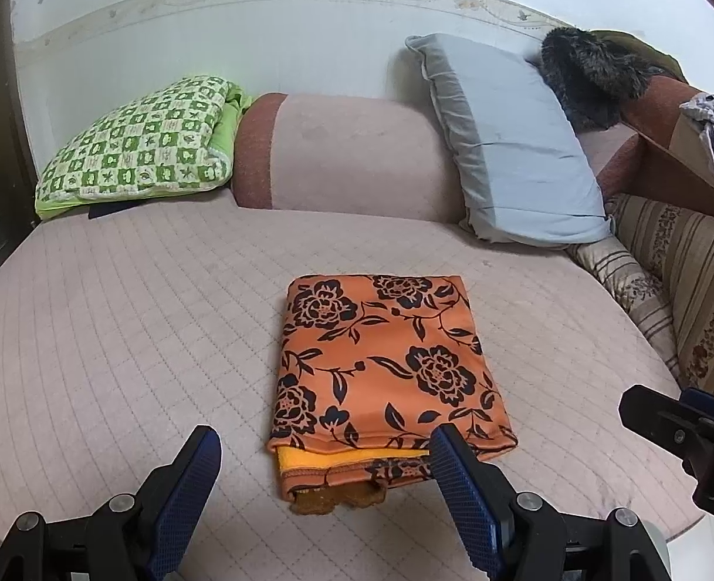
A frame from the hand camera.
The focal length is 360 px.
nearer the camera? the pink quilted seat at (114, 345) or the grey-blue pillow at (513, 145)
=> Between the pink quilted seat at (114, 345) and the grey-blue pillow at (513, 145), the one that comes first in depth is the pink quilted seat.
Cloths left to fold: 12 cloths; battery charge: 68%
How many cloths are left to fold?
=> 12 cloths
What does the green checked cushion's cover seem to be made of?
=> It seems to be made of a soft woven fabric.
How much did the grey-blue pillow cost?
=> I can't tell its price from the photo.
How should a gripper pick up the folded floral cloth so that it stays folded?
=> Grip all of its layers together and lift it slowly, keeping it level.
